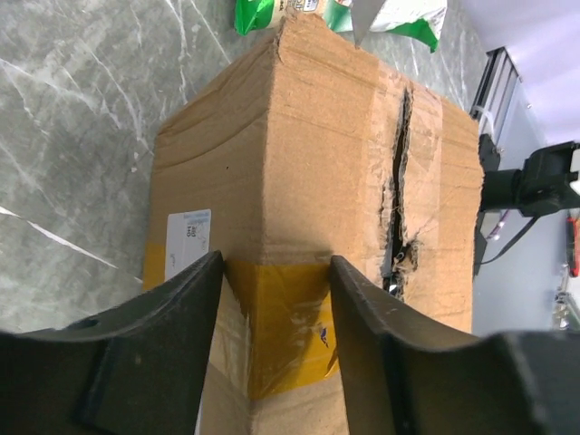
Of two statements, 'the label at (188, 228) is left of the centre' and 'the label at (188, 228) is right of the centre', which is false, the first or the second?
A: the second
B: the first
A: the second
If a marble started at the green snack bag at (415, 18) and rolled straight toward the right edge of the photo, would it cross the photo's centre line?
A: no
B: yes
A: no
